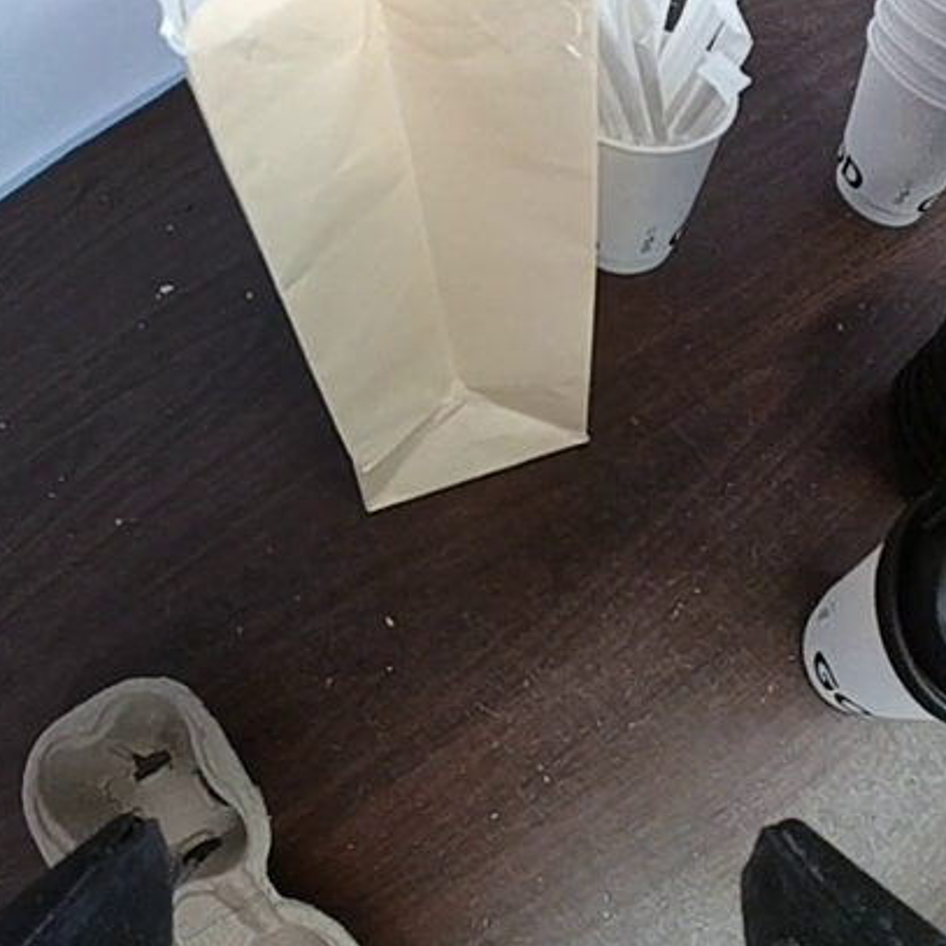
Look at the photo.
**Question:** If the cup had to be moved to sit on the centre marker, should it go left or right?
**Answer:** left

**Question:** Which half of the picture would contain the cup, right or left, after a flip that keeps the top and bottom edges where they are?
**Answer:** left

